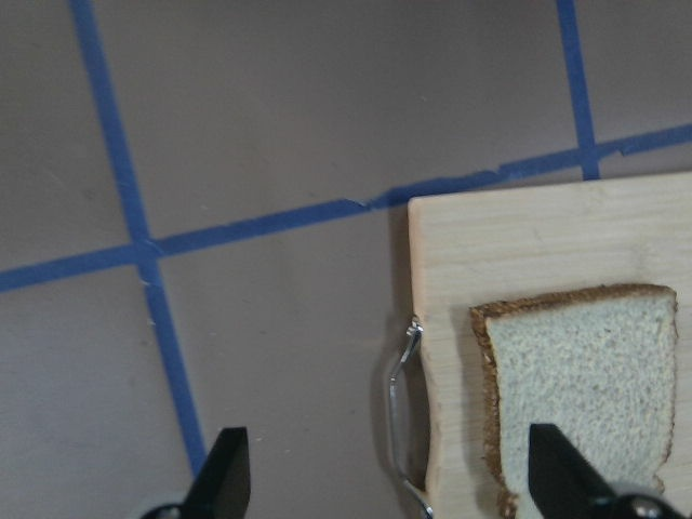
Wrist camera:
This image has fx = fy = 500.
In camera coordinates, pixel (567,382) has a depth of 25.5 cm.
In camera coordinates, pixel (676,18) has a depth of 26.7 cm.
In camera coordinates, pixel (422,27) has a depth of 25.0 cm.
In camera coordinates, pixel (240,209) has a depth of 25.0 cm.
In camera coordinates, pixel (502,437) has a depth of 25.1 cm.
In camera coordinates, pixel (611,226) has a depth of 26.3 cm.
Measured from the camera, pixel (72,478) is 25.7 cm away.
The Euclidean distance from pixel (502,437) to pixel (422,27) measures 20.8 cm.
